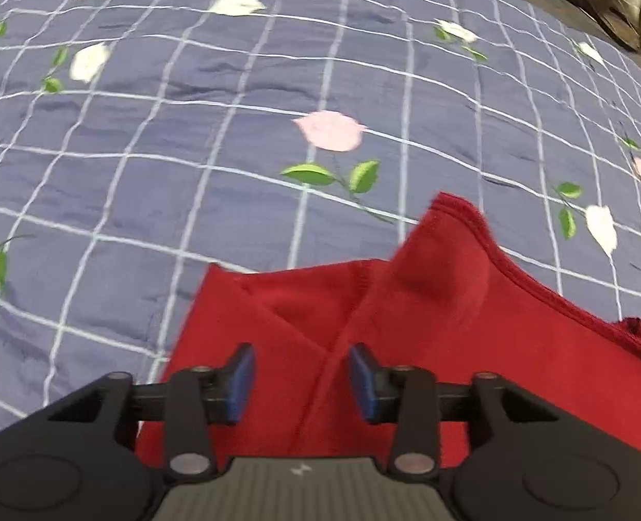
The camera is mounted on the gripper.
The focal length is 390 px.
Query: Give me the direct distance from the surface at (306, 267) to the surface at (474, 400). Give it in centimetres. Roughly is fine. Tell me briefly.
Result: Close to 14 cm.
Query: closer one? the surface at (233, 67) / the surface at (306, 267)
Tell me briefly.
Result: Going with the surface at (306, 267).
Query: How far apart, point to point, are the surface at (257, 318) and the surface at (233, 67)? Give it in centimetres. Roughly is fine. Tell me briefly.
Result: About 22 cm.
Query: Looking at this photo, what's the depth of the surface at (560, 270)? Give it in centimetres. Roughly is fine. Tell me briefly.
Result: 26 cm, roughly.
Query: How far is the surface at (218, 46) away from the surface at (25, 394)? Give it in centimetres. Roughly is fine. Tell me briefly.
Result: approx 32 cm
